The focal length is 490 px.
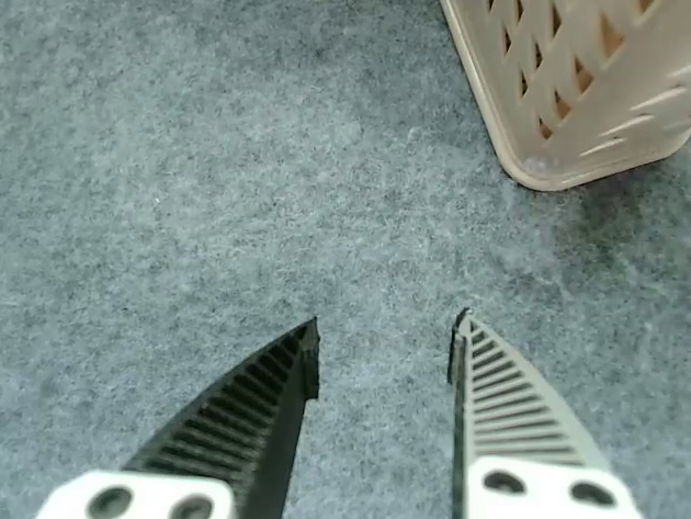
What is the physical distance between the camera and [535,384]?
0.094m

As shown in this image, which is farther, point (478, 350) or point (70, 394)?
point (70, 394)

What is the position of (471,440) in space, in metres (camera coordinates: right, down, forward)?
(0.020, 0.029, 0.080)

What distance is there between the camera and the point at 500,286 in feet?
0.568

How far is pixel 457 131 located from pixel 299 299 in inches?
3.35

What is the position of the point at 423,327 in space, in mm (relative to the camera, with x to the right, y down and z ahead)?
(27, 24, 173)

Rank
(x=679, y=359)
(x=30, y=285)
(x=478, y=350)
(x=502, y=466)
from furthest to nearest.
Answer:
1. (x=30, y=285)
2. (x=679, y=359)
3. (x=478, y=350)
4. (x=502, y=466)

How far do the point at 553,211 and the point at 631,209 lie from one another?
26mm

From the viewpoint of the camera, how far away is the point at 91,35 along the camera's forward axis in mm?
205

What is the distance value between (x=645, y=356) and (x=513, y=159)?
79 mm

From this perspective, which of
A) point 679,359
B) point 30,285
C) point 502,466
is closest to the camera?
point 502,466

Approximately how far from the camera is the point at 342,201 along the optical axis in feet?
0.602

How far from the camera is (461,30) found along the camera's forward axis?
184 millimetres

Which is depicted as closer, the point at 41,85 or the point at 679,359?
the point at 679,359

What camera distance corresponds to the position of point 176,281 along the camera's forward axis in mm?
183

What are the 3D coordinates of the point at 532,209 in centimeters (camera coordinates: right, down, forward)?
(6.7, -1.8, 17.7)

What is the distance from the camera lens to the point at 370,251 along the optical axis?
179 millimetres

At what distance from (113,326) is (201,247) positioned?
0.043m

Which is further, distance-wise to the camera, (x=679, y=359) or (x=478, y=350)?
(x=679, y=359)

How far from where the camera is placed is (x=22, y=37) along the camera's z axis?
0.208 m

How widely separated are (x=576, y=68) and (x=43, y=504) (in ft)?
0.703

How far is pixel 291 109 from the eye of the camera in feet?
0.629

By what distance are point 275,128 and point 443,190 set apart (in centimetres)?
6.8
